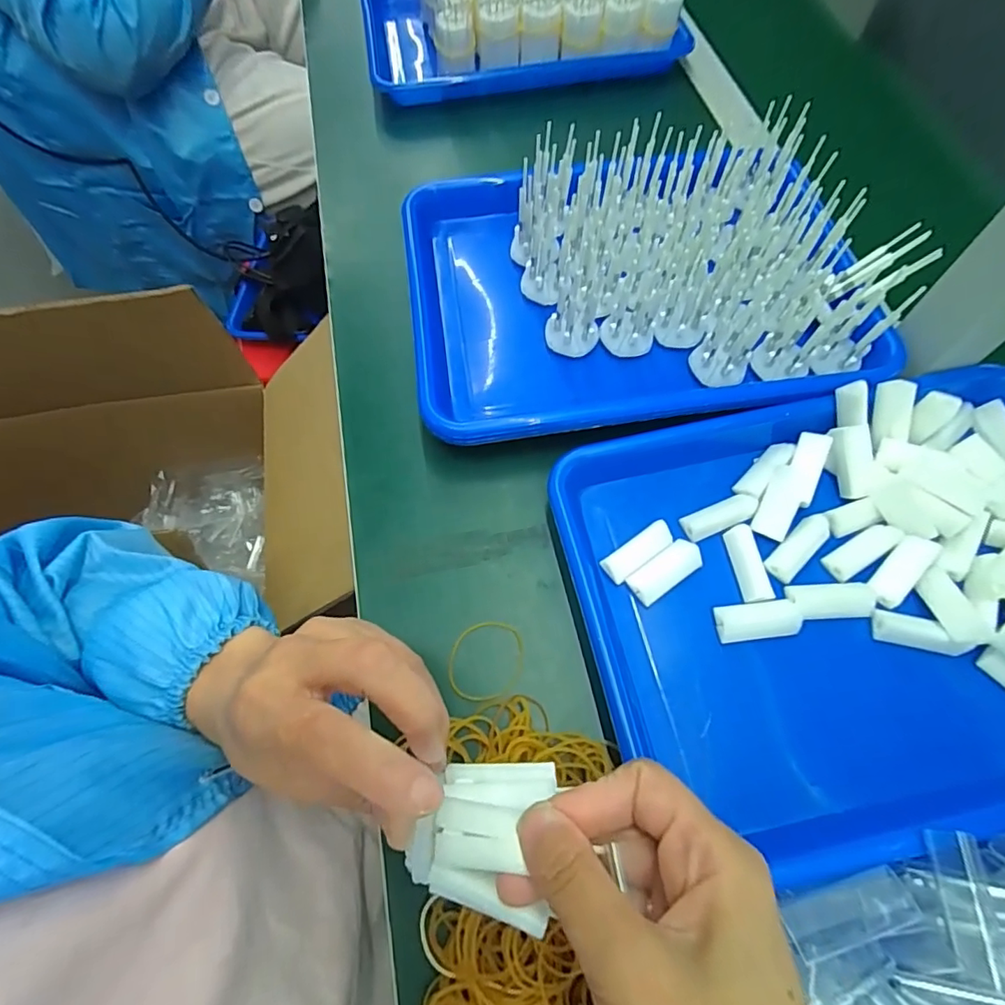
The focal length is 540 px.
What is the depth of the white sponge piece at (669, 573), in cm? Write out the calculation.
Opposite edges: (634, 595), (698, 546)
Physical span ≈ 5.0 cm
Span in pixels = √((698 − 634)² + (595 − 546)²) = 81 px
Distance = focal length × physical span ÷ span in pixels = 540 × 5.0 ÷ 81 = 33.3 cm
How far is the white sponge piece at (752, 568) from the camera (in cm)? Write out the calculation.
Opposite edges: (735, 525), (763, 601)
Physical span ≈ 5.1 cm
Span in pixels = √((763 − 735)² + (601 − 525)²) = 81 px
Distance = focal length × physical span ÷ span in pixels = 540 × 5.1 ÷ 81 = 34.0 cm
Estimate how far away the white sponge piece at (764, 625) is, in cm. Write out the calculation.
Opposite edges: (715, 627), (803, 616)
Physical span ≈ 5.2 cm
Span in pixels = √((803 − 715)² + (627 − 616)²) = 89 px
Distance = focal length × physical span ÷ span in pixels = 540 × 5.2 ÷ 89 = 31.6 cm
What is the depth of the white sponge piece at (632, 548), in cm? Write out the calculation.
Opposite edges: (607, 575), (669, 529)
Physical span ≈ 4.8 cm
Span in pixels = √((669 − 607)² + (575 − 529)²) = 77 px
Distance = focal length × physical span ÷ span in pixels = 540 × 4.8 ÷ 77 = 33.7 cm
